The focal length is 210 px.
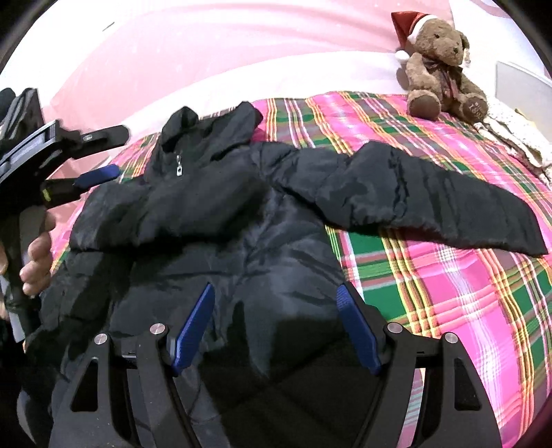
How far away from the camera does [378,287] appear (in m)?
0.178

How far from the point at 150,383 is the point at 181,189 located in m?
0.237

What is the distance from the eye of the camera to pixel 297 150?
12.76 inches

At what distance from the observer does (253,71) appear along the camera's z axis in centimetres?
60.0

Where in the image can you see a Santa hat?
(406, 25)

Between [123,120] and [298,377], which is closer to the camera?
[298,377]

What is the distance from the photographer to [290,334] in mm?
132

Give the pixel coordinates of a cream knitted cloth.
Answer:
(514, 134)

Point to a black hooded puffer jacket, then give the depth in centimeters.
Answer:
[220,234], 21.7 centimeters

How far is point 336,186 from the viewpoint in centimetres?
22.2

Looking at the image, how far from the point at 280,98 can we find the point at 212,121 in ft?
1.303

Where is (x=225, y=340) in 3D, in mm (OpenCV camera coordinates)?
(-36, 80, 138)

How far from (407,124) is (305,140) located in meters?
0.296

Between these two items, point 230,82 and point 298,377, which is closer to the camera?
point 298,377

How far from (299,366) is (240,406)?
49 mm

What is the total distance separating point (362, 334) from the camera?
0.245 feet

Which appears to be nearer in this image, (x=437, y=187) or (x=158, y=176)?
(x=437, y=187)

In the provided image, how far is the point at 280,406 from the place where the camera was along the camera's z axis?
0.097 metres

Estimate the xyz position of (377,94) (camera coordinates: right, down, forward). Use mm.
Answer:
(372, -497, 585)

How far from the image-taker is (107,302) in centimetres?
17.7

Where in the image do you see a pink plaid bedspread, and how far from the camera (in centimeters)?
(448, 283), 15.6 centimeters
